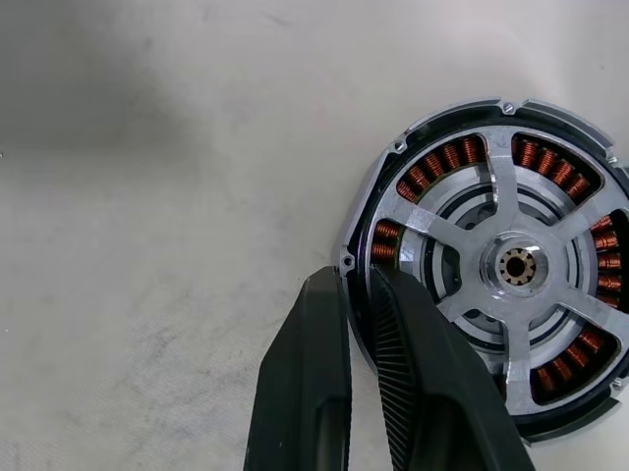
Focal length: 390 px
The depth at the spot at pixel (532, 295) is 9.6cm.
Measured from the camera, the spot at pixel (324, 210) is 12.0cm away.
In camera coordinates, the spot at pixel (108, 173) has a depth of 11.2cm.
The Euclidean distance from the spot at pixel (449, 234) to the motor housing at (496, 268) measures 1.4cm.
